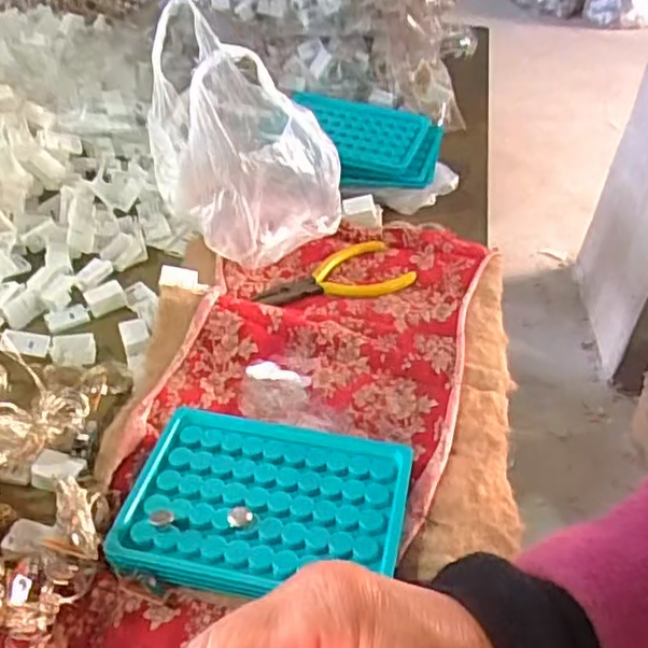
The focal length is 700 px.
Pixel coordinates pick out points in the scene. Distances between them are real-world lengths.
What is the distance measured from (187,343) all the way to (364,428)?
123 mm

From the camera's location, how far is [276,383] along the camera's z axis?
1.402 feet

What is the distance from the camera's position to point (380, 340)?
1.521 feet

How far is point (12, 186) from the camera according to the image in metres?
0.544

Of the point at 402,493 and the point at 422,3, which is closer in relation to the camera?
the point at 402,493

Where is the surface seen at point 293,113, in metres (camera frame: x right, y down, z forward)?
(-0.019, -0.133, 0.450)

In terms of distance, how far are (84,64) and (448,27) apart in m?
0.370

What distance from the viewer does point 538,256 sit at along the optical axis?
181.7 cm

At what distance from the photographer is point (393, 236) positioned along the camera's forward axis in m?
0.556

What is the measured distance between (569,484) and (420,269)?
2.859ft

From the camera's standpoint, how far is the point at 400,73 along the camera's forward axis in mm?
684

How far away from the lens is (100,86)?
0.710 meters

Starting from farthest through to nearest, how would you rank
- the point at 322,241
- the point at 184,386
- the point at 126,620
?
1. the point at 322,241
2. the point at 184,386
3. the point at 126,620

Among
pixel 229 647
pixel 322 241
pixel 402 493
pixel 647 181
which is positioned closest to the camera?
pixel 229 647

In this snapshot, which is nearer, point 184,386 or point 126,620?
point 126,620

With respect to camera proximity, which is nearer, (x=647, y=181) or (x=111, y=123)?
(x=111, y=123)

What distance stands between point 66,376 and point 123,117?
1.073 feet

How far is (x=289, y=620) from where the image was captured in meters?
0.222

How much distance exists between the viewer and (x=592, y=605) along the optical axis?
0.251 m

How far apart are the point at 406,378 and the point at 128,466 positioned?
176 millimetres

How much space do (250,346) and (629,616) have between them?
26.9 centimetres

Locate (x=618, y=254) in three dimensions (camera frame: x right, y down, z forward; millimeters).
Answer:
(624, -146, 1467)

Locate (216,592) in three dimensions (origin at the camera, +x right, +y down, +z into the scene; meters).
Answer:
(-0.050, 0.124, 0.316)
